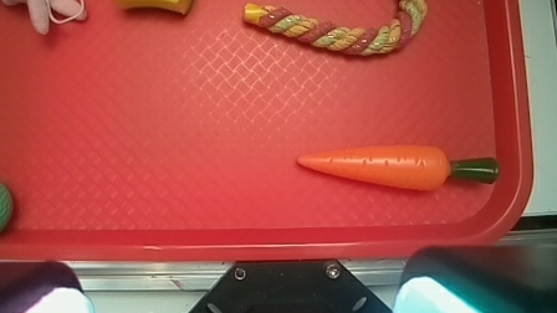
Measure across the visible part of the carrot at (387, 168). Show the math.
Actual span ≈ 12.5 cm
Edge pixels: (305, 168), (499, 168)
Span in pixels = 499 − 305 = 194 px
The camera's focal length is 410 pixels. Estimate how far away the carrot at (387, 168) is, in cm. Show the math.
Depth = focal length × actual span / span in pixels = 410 × 12.5 / 194 = 26.4 cm
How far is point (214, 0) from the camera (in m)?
0.29
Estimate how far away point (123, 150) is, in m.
0.28
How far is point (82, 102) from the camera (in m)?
0.28
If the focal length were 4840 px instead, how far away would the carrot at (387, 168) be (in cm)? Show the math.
Depth = focal length × actual span / span in pixels = 4840 × 12.5 / 194 = 311.9 cm
